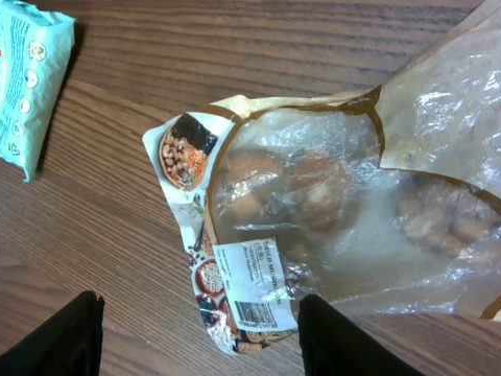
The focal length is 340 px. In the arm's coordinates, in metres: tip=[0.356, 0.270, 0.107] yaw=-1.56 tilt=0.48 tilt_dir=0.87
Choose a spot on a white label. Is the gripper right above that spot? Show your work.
White label: at (247, 260)
Spot straight below the gripper: (267, 239)
Error right in the picture: about -0.009 m
Error up in the picture: about -0.012 m
Picture right, in the arm's axes = (cos(yaw), sin(yaw)) = (cos(-1.56), sin(-1.56)) = (0.011, -1.000)
Picture up, in the arm's axes = (-sin(yaw), cos(yaw)) = (1.000, 0.011)
Move = error right * picture right + error up * picture up = -0.009 * (0.011, -1.000) + (-0.012) * (1.000, 0.011) = (-0.012, 0.009) m
Goal = tip + move = (0.356, 0.270) + (-0.012, 0.009) = (0.344, 0.279) m
Length of the move = sqrt((-0.012)^2 + 0.009^2) = 0.015 m
Lined up (within 0.02 m)? 0.015 < 0.02, so yes
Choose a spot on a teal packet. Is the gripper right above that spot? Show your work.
Teal packet: at (27, 36)
Spot straight below the gripper: (267, 239)
Error right in the picture: about -0.163 m
Error up in the picture: about 0.116 m
Picture right, in the arm's axes = (cos(yaw), sin(yaw)) = (cos(-1.56), sin(-1.56)) = (0.011, -1.000)
Picture up, in the arm's axes = (-sin(yaw), cos(yaw)) = (1.000, 0.011)
Move = error right * picture right + error up * picture up = -0.163 * (0.011, -1.000) + 0.116 * (1.000, 0.011) = (0.114, 0.164) m
Goal = tip + move = (0.356, 0.270) + (0.114, 0.164) = (0.470, 0.434) m
Length of the move = sqrt(0.114^2 + 0.164^2) = 0.200 m
Lined up (within 0.02 m)? 0.200 >= 0.02, so no
